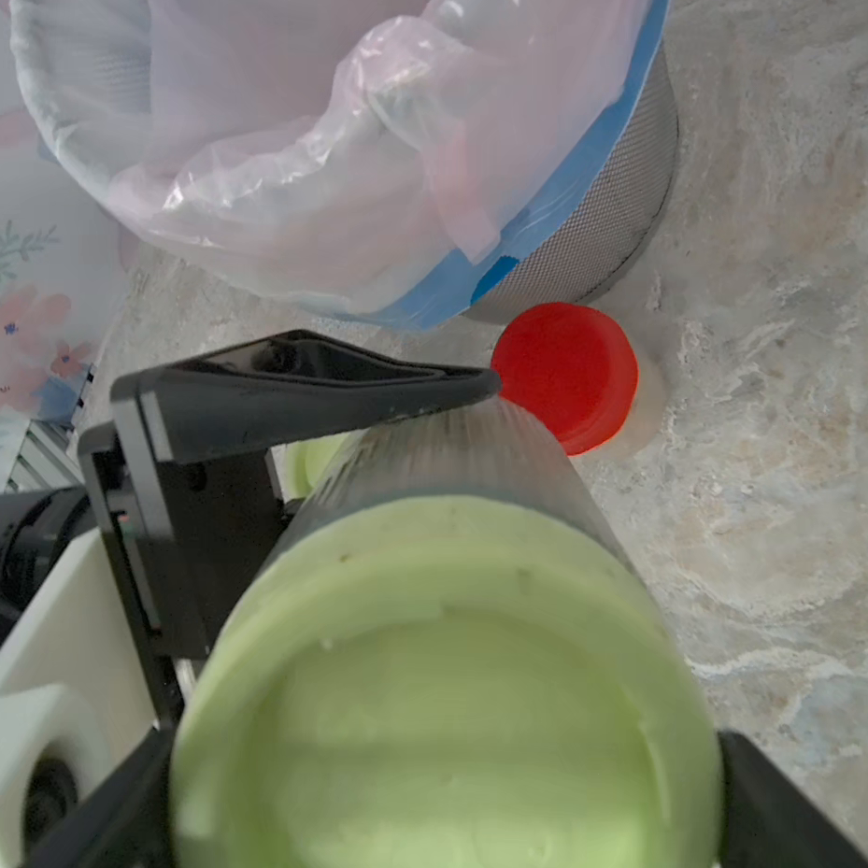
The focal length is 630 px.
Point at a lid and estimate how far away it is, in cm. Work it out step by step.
Location: (562, 357)
Edges: (514, 320), (626, 418)
Apparent size = sqrt((626 - 514)**2 + (418 - 320)**2) = 149 px
True size ~ 7.1 cm
Depth = focal length * true size / apparent size = 630 * 7.1 / 149 = 30.0 cm
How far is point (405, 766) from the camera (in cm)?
8.7
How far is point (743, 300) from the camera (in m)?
0.389
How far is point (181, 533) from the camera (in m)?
0.150
